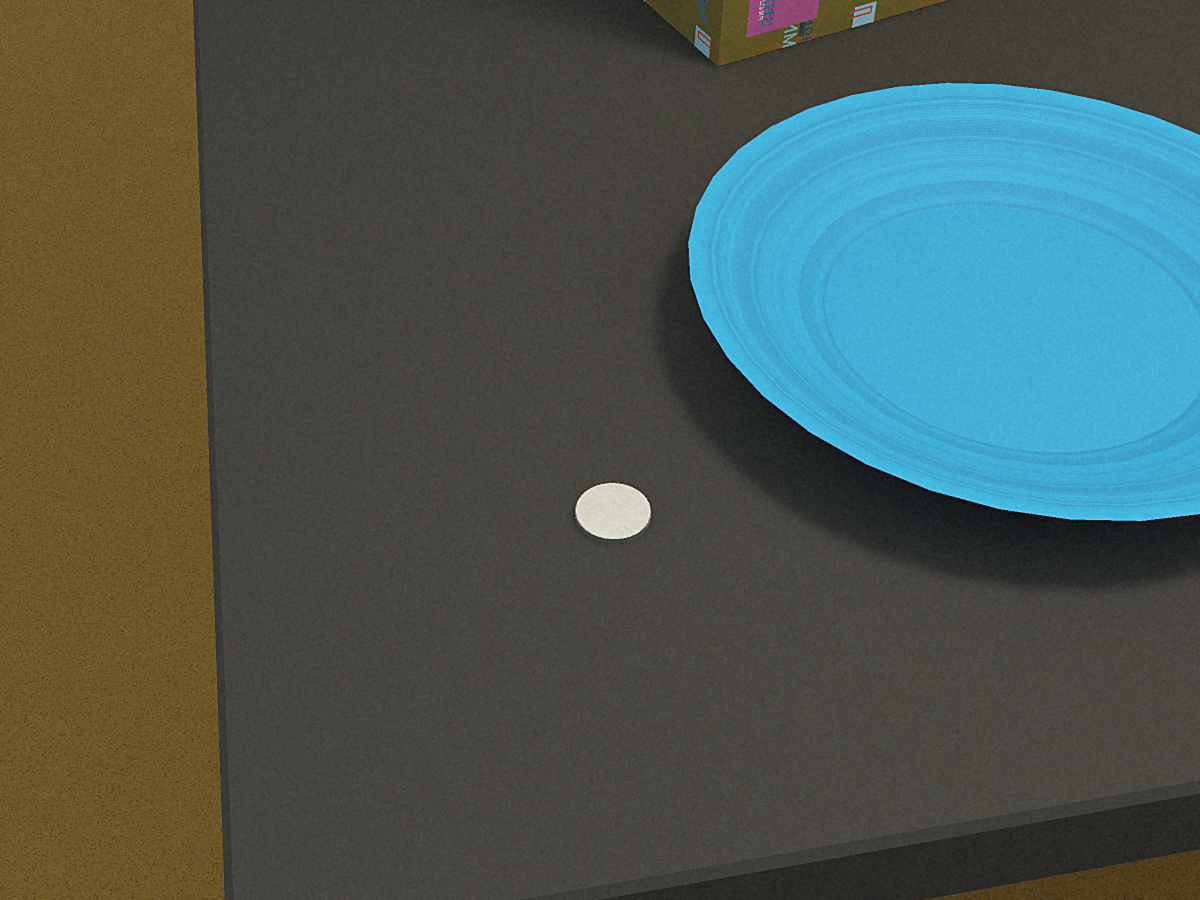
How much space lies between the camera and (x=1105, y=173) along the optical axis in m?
0.469

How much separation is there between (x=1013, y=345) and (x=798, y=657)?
0.413ft

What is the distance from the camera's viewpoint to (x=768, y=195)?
450 millimetres

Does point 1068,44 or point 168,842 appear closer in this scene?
point 1068,44

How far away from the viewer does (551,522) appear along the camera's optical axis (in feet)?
1.244

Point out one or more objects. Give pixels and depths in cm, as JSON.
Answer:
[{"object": "plate", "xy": [972, 292], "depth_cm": 44.0}]

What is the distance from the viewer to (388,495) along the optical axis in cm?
38.4

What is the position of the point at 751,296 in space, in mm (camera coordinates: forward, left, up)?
(420, -42, 42)

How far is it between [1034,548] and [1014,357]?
0.218ft

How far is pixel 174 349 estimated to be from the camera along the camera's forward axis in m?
1.661

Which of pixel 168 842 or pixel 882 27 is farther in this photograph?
pixel 168 842

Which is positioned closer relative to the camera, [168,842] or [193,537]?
[168,842]

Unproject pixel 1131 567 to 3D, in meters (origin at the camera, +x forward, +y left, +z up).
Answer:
(0.373, -0.130, -0.029)

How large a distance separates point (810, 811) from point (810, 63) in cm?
29.9

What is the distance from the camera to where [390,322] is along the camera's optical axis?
0.431 metres

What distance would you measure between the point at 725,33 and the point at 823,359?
16.1cm

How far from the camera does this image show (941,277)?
17.50 inches

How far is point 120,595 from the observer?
1.420 m
